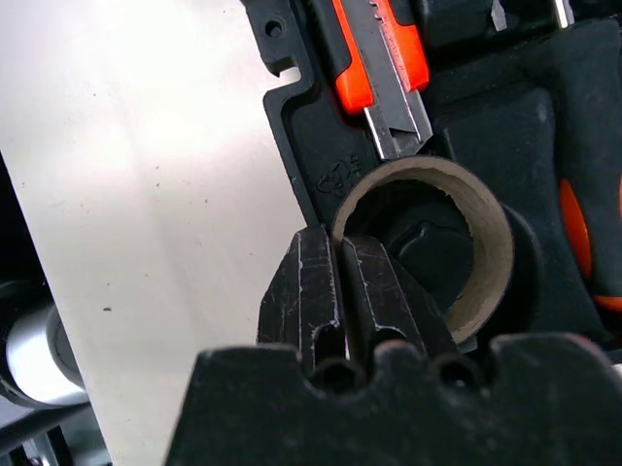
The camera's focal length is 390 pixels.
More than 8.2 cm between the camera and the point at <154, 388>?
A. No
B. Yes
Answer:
B
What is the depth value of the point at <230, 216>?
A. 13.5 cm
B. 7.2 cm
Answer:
A
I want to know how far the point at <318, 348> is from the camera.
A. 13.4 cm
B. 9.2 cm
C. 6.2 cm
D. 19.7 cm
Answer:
C
